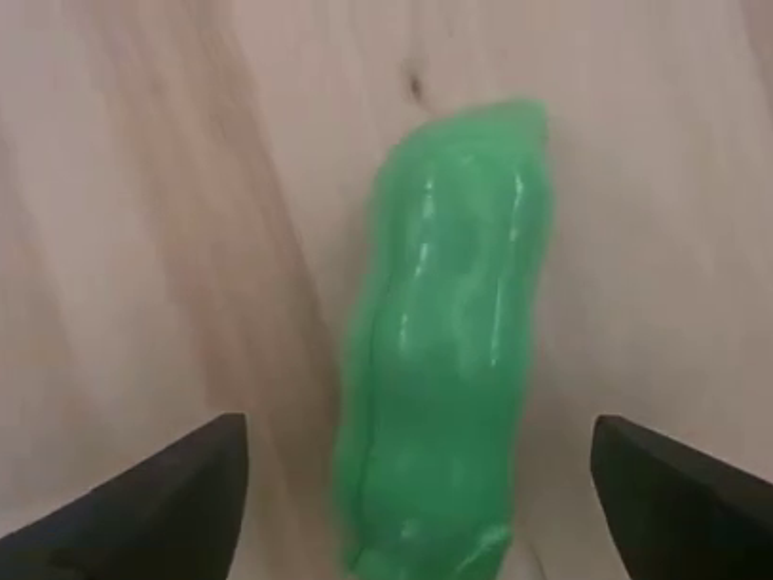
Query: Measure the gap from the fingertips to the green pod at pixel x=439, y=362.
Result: Something like 25 mm.
